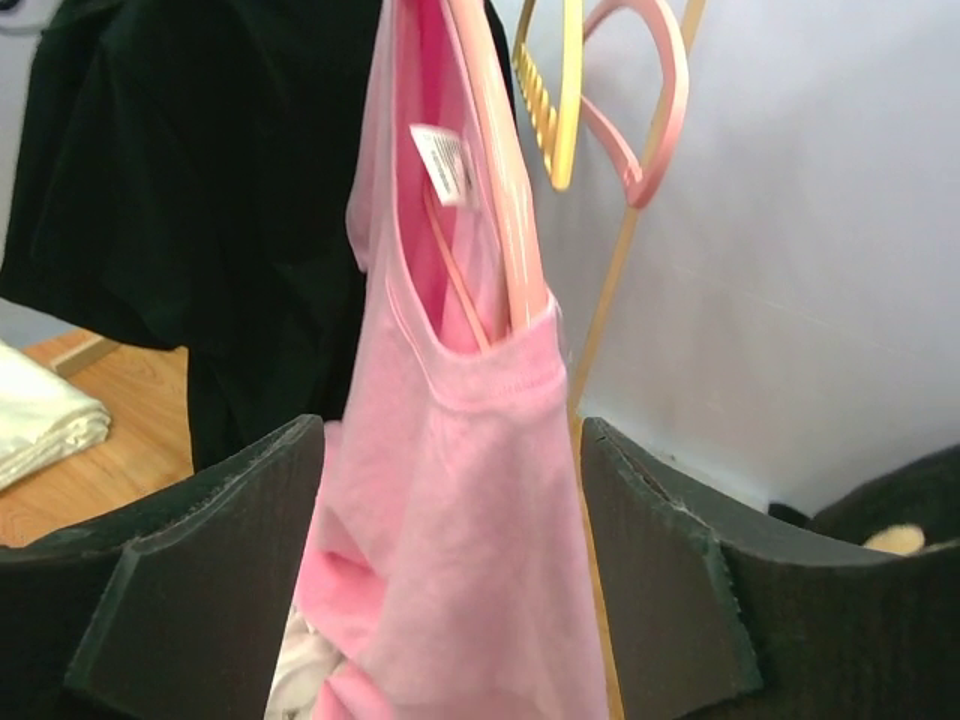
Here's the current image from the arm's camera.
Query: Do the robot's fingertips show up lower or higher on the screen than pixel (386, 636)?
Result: higher
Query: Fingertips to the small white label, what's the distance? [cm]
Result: 11.8
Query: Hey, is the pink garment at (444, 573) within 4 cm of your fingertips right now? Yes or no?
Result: no
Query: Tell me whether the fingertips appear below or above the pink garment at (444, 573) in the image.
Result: above
